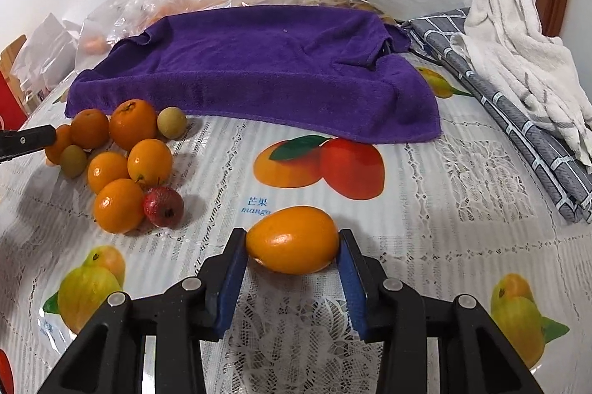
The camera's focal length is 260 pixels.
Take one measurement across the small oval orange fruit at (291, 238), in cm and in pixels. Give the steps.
True span ≈ 2.9 cm
Edge pixels: (287, 207), (296, 274)
Span in the image = sqrt((296 - 287)^2 + (274 - 207)^2) = 68 px
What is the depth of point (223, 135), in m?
0.186
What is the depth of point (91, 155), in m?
0.179
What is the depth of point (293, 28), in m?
0.309
